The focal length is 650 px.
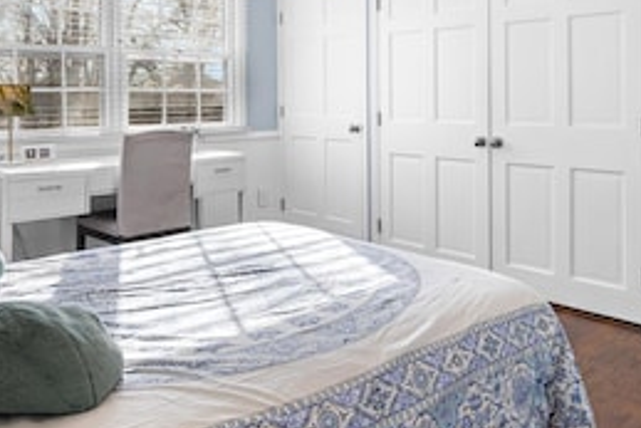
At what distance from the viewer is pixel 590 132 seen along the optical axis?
332 cm

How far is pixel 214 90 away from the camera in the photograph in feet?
16.0

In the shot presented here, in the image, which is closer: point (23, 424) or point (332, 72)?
point (23, 424)

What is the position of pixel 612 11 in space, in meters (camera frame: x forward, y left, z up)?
(3.11, -1.53, 1.06)

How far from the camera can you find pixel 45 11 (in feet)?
13.0

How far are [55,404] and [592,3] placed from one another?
310 cm

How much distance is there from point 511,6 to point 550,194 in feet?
3.63

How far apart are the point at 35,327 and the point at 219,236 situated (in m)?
1.33

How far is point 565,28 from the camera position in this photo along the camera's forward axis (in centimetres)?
331

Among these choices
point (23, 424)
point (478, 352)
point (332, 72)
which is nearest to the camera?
point (23, 424)

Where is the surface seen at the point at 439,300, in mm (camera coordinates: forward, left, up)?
(1724, -319, -210)

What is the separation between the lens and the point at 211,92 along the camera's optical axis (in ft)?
15.9

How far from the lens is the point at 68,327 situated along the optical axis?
4.00 feet

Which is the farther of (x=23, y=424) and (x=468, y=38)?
(x=468, y=38)

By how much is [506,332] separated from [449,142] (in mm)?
2495

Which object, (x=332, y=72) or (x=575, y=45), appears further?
(x=332, y=72)

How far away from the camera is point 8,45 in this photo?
3.85 meters

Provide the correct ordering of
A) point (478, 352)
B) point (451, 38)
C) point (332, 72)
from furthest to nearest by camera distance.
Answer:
1. point (332, 72)
2. point (451, 38)
3. point (478, 352)

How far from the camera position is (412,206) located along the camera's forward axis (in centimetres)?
433

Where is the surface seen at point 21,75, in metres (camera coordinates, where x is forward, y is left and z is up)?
(3.94, 1.77, 0.86)

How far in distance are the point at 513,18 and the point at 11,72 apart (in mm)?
2977

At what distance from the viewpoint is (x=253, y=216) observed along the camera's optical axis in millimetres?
5153

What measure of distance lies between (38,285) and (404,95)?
2.84m
